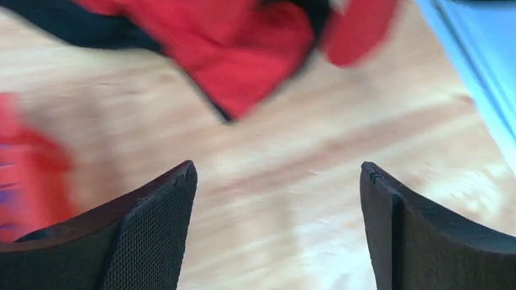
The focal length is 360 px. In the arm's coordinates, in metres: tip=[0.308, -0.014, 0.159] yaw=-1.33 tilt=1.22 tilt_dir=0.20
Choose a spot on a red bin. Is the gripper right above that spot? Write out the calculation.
Red bin: at (7, 207)
Spot straight below the gripper: (265, 213)
Offset right in the image ≈ -0.194 m
Offset up in the image ≈ 0.001 m
Image right, in the arm's axes = (cos(yaw), sin(yaw)) = (cos(-1.33), sin(-1.33)) = (0.238, -0.971)
Image up, in the arm's axes = (-sin(yaw), cos(yaw)) = (0.971, 0.238)
Move = offset right × image right + offset up × image up = -0.194 × (0.238, -0.971) + 0.001 × (0.971, 0.238) = (-0.045, 0.189) m
Goal = tip + move = (0.308, -0.014) + (-0.045, 0.189) = (0.263, 0.175) m
Distance to move = √((-0.045)² + 0.189²) = 0.194 m
Lined up (within 0.02 m)? 0.194 ≥ 0.02, so no
